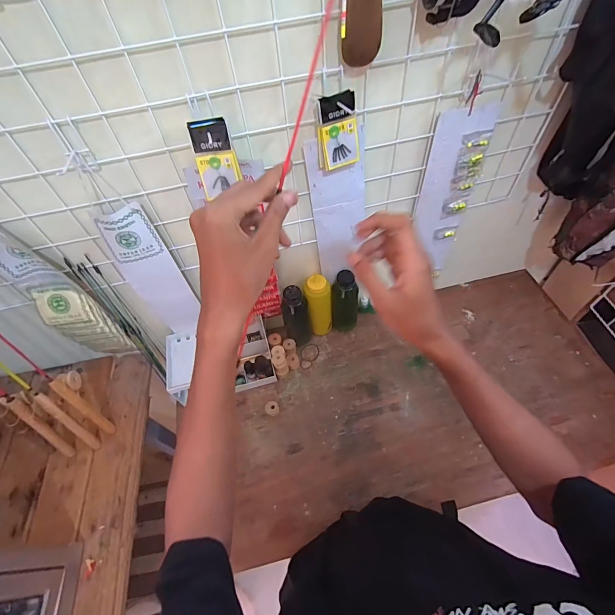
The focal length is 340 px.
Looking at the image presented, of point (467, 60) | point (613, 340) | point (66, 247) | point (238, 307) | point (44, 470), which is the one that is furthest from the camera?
point (613, 340)

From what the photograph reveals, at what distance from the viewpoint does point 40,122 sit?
16.72 inches

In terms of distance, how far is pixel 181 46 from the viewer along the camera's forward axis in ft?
1.295

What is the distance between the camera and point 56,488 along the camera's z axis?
0.640m

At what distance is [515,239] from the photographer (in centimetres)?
85.6

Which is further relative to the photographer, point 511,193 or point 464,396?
point 511,193

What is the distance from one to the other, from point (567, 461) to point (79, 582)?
728 mm

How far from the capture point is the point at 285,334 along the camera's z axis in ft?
2.832

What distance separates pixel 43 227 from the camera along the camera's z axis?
1.765ft

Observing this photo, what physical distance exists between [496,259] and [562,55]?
53.4cm

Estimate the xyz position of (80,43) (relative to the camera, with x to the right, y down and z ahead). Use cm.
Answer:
(-25.2, -29.3, 37.6)

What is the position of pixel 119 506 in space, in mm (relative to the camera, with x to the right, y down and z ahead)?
(-342, 361, 615)

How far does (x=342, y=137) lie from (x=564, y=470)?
1.588 ft

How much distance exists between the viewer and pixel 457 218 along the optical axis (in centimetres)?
68.7

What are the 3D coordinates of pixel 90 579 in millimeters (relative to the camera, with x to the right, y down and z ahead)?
(-352, 442, 549)

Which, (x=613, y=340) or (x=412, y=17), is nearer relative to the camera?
(x=412, y=17)

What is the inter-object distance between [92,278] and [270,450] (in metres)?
0.496

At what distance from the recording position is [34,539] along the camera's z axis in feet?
1.954

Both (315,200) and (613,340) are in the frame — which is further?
(613,340)

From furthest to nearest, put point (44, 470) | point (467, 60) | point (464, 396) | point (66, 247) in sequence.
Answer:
point (44, 470) → point (66, 247) → point (467, 60) → point (464, 396)

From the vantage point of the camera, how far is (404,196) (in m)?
0.647

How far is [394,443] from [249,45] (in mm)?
723

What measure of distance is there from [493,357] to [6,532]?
103.7 cm
